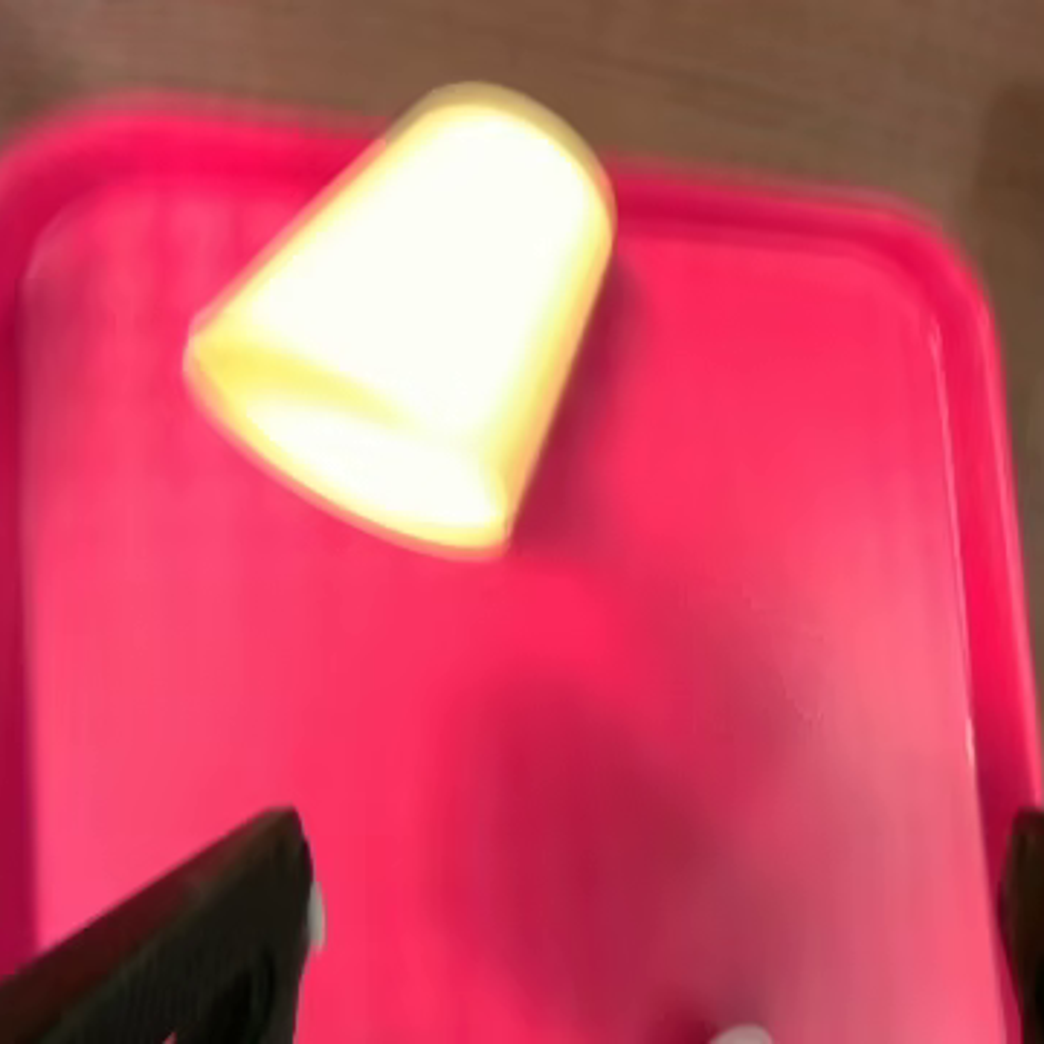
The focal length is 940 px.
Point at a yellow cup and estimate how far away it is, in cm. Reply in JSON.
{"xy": [384, 346], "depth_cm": 17.9}
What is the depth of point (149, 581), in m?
0.218
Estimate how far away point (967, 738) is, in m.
0.316
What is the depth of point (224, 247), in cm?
23.3
